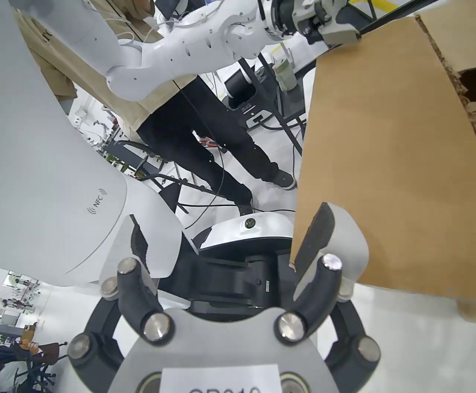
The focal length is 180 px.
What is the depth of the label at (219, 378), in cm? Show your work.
True size ≈ 3.5 cm
Opposite edges: (161, 378), (279, 378)
Size in the image = 279 − 161 = 118 px
Distance from the camera = focal length × true size ÷ size in the image = 180 × 3.5 ÷ 118 = 5.3 cm
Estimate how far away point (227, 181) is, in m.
1.056
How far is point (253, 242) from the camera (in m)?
0.733
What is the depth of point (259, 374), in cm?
5.3
